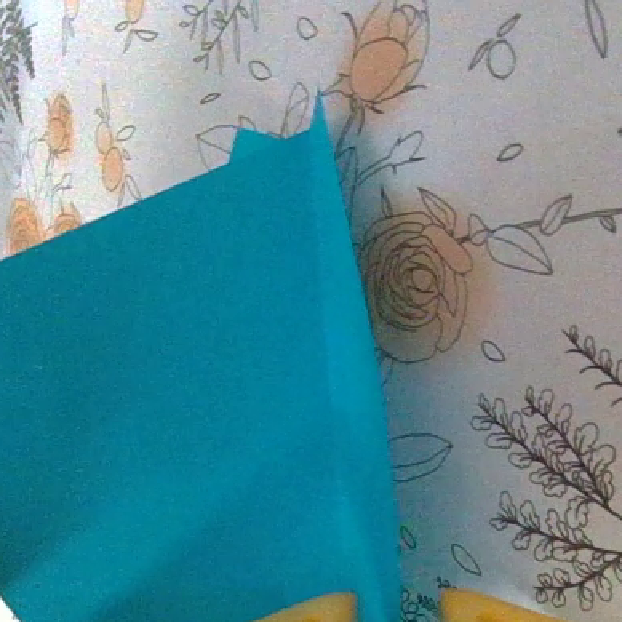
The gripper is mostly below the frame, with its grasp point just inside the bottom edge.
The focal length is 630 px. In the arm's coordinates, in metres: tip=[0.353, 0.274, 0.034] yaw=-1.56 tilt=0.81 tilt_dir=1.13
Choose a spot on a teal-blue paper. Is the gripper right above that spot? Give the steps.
Teal-blue paper: at (133, 411)
Spot straight below the gripper: (476, 579)
Error right in the image ≈ -0.040 m
Error up in the image ≈ 0.030 m
Image right, in the arm's axes = (cos(yaw), sin(yaw)) = (cos(-1.56), sin(-1.56)) = (0.011, -1.000)
Image up, in the arm's axes = (-sin(yaw), cos(yaw)) = (1.000, 0.011)
Move = error right × image right + error up × image up = -0.040 × (0.011, -1.000) + 0.030 × (1.000, 0.011) = (0.030, 0.040) m
Target = tip + move = (0.353, 0.274) + (0.030, 0.040) = (0.383, 0.314) m
Distance to move = √(0.030² + 0.040²) = 0.050 m
Lined up (within 0.02 m)? 0.050 ≥ 0.02, so no
